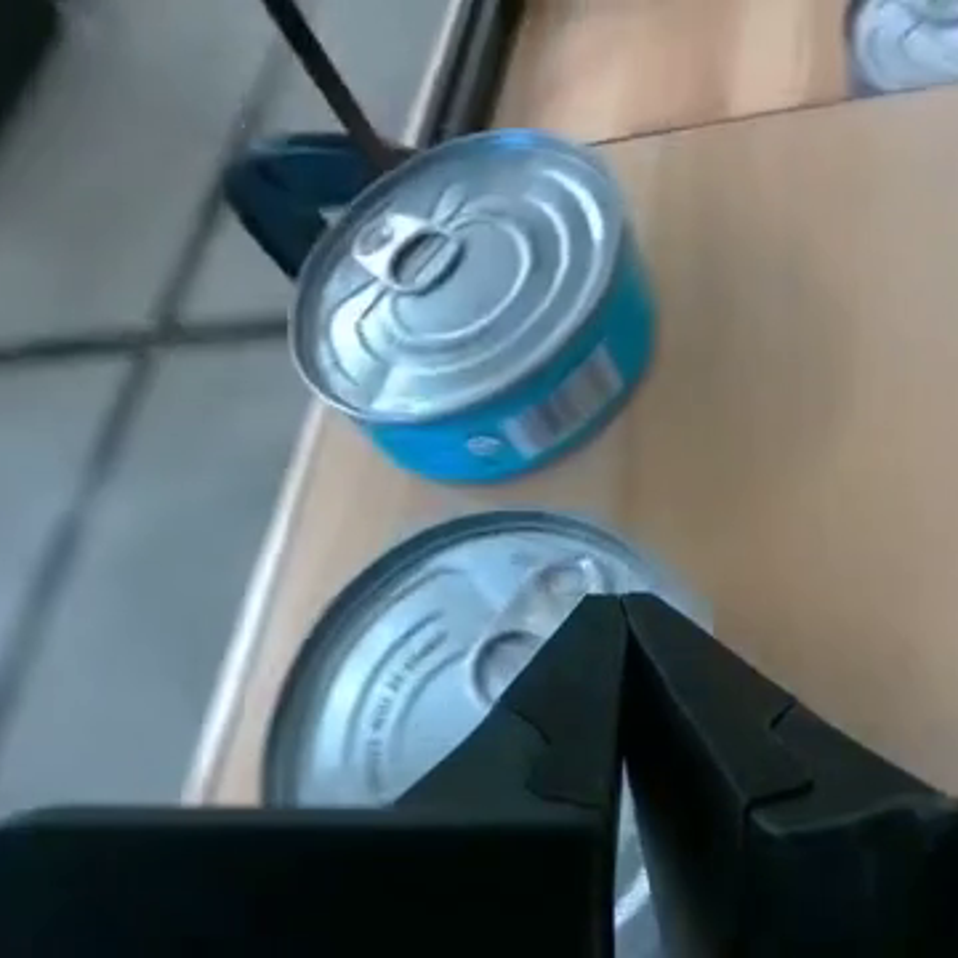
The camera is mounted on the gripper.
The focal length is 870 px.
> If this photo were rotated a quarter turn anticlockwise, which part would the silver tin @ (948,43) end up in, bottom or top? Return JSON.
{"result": "top"}
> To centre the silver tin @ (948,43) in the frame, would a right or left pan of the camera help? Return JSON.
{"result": "right"}
